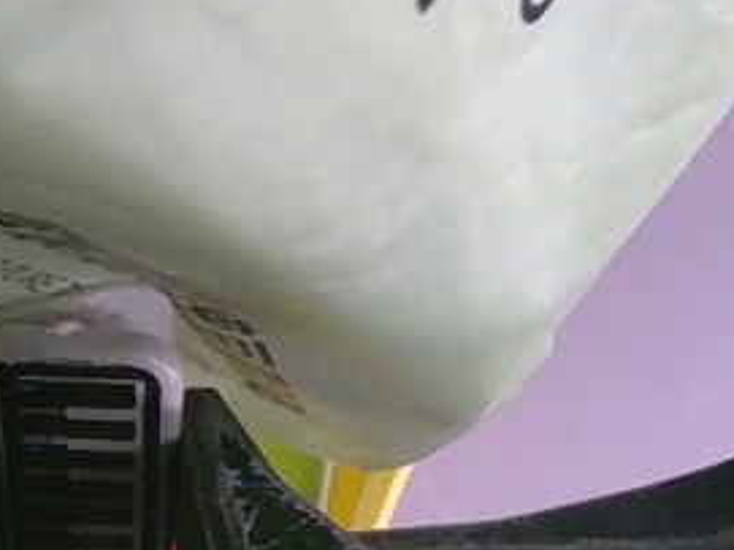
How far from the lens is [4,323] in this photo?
0.118 meters

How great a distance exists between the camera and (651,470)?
69.4 cm

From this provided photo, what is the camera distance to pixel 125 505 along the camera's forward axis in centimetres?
13.0

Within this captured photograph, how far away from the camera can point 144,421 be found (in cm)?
12.3

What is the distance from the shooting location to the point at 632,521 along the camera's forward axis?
0.642 ft

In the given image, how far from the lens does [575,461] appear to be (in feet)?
2.303
